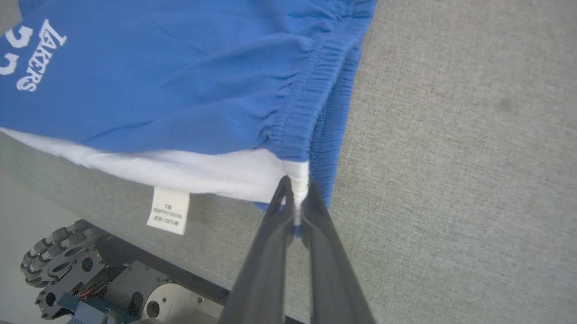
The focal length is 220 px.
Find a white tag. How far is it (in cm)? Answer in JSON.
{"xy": [168, 210], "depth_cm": 12.9}
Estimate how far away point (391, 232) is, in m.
0.132
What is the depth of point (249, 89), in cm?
12.7
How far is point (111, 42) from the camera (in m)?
0.161
